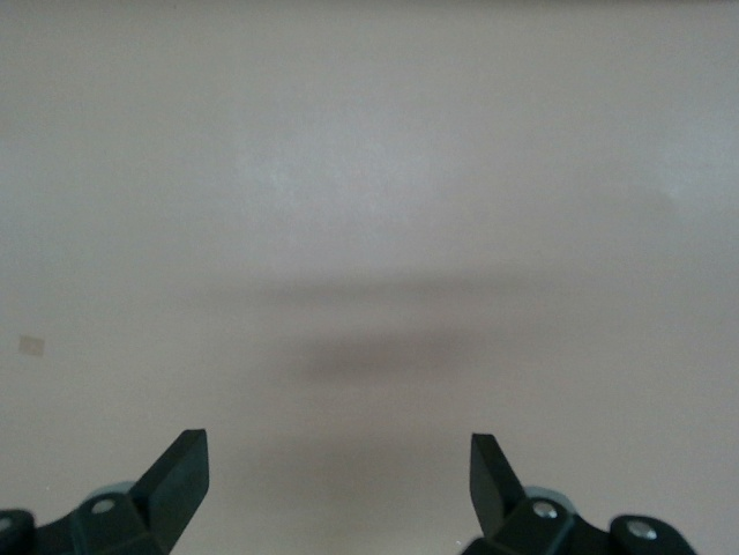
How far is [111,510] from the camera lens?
0.104 meters

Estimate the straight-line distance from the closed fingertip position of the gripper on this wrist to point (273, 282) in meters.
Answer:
0.419

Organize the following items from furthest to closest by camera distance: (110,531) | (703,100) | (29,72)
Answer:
(703,100), (29,72), (110,531)

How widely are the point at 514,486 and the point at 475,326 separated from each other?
477 mm

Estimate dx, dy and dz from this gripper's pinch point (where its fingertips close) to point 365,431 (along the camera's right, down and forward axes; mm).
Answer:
(2, 143, 429)

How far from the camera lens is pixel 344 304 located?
0.571 metres

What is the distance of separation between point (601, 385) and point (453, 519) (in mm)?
273

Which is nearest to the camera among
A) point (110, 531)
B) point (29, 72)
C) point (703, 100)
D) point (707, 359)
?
point (110, 531)

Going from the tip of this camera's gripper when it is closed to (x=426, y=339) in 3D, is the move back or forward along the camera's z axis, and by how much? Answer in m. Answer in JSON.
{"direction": "forward", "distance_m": 0.417}

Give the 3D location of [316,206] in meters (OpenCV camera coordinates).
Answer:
(-0.069, -0.090, 0.555)

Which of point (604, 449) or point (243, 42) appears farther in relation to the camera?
point (604, 449)

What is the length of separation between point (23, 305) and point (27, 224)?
0.333ft

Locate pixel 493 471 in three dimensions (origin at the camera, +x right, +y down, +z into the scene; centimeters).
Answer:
(3.3, 5.3, 12.2)

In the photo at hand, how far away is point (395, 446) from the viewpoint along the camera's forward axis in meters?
0.597

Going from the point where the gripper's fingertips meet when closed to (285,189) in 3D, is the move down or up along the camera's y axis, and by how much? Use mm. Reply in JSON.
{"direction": "up", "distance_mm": 171}

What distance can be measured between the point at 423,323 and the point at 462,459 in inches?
7.77

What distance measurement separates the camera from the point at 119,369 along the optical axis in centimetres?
56.8

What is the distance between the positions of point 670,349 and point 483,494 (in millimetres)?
597

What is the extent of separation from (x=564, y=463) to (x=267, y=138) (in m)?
0.581

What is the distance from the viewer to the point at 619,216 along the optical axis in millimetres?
573

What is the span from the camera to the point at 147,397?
22.61 inches

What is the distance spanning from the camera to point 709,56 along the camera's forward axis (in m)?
0.553

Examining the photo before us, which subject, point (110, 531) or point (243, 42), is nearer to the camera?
point (110, 531)

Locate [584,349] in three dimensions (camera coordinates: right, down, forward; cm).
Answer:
(28.3, 9.4, 59.2)

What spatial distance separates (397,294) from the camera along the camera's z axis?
1.878 ft

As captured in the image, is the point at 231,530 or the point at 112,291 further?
the point at 231,530

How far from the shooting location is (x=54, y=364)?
565 mm
